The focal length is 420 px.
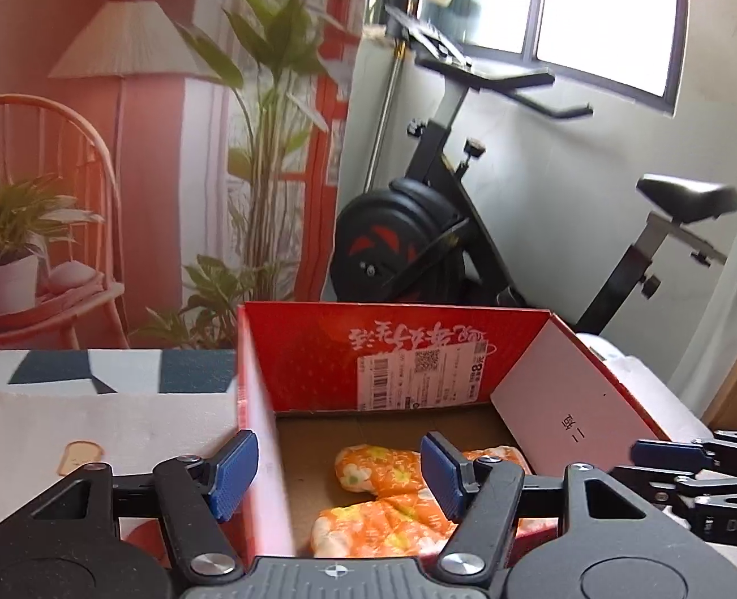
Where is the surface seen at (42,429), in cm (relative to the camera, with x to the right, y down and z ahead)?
(-31.7, 12.0, 30.8)

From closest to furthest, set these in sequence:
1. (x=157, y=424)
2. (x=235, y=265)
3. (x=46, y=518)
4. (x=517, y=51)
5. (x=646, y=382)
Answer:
(x=46, y=518) < (x=157, y=424) < (x=646, y=382) < (x=235, y=265) < (x=517, y=51)

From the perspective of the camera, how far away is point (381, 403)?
0.406m

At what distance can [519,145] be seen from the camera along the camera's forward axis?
1176 mm

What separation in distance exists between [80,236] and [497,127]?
1.159m

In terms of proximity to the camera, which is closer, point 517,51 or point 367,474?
point 367,474

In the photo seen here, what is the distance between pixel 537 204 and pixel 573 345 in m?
0.928

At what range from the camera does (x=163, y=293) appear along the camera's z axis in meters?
0.724

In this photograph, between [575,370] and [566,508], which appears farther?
[575,370]

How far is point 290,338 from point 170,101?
1.605ft

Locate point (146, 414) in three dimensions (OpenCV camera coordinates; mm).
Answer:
(-218, 110, 366)

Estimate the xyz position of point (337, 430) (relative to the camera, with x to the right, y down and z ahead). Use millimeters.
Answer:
(-29, 123, 388)

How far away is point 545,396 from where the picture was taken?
1.259ft

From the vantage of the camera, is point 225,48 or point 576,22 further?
point 576,22

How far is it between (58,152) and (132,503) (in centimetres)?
61.8

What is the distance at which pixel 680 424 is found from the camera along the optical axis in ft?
1.592

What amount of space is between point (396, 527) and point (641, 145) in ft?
3.755

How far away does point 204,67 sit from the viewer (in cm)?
58.9

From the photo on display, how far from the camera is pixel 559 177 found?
1.116 metres

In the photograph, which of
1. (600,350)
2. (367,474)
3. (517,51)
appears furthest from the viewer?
(517,51)

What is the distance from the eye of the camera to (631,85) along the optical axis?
1006 millimetres

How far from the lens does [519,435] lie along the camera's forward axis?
0.388 metres

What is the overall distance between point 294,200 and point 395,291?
0.468 m
